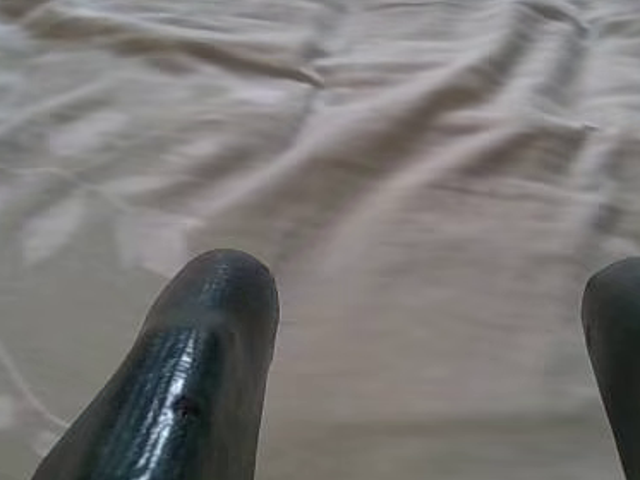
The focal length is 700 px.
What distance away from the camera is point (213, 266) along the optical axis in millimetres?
98

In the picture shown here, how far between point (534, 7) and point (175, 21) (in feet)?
0.68

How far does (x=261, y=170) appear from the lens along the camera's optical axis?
0.31 metres

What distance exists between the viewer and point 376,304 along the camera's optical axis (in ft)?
0.90

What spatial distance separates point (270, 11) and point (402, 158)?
129 millimetres

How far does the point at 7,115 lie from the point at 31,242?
7.6 cm

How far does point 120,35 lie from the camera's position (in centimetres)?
36.6

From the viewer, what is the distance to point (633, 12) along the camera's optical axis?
0.41 m

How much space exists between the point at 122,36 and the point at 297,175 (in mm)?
131

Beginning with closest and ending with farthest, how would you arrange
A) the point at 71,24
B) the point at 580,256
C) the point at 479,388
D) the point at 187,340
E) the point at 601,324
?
the point at 187,340 → the point at 601,324 → the point at 479,388 → the point at 580,256 → the point at 71,24

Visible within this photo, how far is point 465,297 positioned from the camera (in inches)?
10.90

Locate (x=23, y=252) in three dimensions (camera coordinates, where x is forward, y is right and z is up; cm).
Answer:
(28.2, -11.7, -0.5)

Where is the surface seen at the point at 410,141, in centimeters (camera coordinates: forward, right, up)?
(32.9, 4.3, 4.7)

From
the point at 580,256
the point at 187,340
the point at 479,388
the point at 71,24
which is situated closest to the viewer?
the point at 187,340

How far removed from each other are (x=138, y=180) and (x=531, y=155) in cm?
18.2

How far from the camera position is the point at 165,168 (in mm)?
311

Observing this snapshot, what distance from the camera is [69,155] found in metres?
0.31

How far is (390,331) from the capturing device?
10.49 inches

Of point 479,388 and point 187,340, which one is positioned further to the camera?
point 479,388

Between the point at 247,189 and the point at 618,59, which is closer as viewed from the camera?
the point at 247,189

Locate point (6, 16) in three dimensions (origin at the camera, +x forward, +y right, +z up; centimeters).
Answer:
(37.1, -16.2, 11.6)

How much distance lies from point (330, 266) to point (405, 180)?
2.35 inches

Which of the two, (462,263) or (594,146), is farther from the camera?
(594,146)
